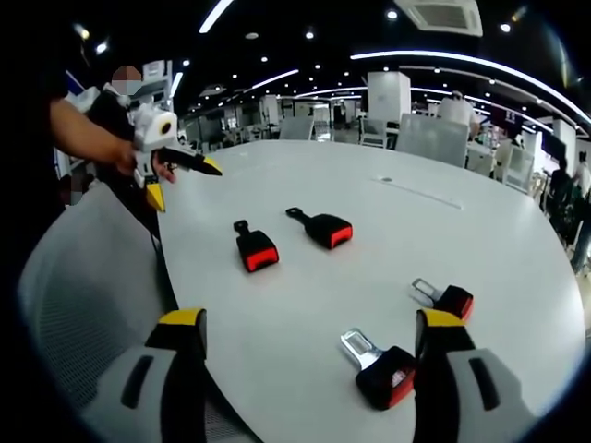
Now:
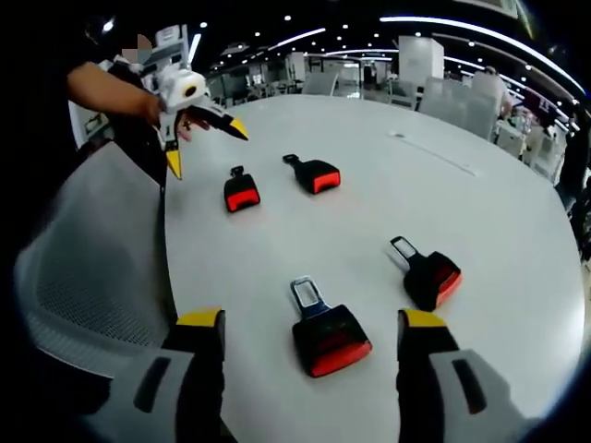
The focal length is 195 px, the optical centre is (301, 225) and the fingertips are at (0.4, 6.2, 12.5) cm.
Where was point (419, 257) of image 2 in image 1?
[438, 293]
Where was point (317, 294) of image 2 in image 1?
[368, 341]
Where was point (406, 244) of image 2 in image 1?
[425, 284]
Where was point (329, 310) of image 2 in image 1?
[384, 353]
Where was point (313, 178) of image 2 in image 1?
[330, 234]
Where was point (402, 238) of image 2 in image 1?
[420, 280]
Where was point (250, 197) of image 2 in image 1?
[270, 256]
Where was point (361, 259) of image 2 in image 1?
[391, 304]
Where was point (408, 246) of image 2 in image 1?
[427, 286]
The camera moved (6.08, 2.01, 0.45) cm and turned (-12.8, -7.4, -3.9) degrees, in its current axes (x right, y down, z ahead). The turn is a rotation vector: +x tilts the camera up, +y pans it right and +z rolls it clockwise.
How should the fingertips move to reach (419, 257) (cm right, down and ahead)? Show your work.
Match in image 1: (438, 293)
Lens distortion: too large to triangulate
Depth ≈ 16.0 cm
Right of the camera ≈ 11.2 cm
Down from the camera ≈ 3.1 cm
From the fingertips = (right, down, depth) - fingertips = (11.2, 3.1, 16.0) - (0.4, 6.2, 12.5) = (10.8, -3.1, 3.5) cm
Is that point where the fingertips would close? no
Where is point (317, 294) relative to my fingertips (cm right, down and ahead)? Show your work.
Match in image 1: (368, 341)
Lens distortion: too large to triangulate
Depth ≈ 16.3 cm
Right of the camera ≈ 1.3 cm
Down from the camera ≈ 6.1 cm
From the fingertips = (right, down, depth) - fingertips = (1.3, 6.1, 16.3) - (0.4, 6.2, 12.5) = (0.9, -0.1, 3.8) cm
Is that point where the fingertips would close? no
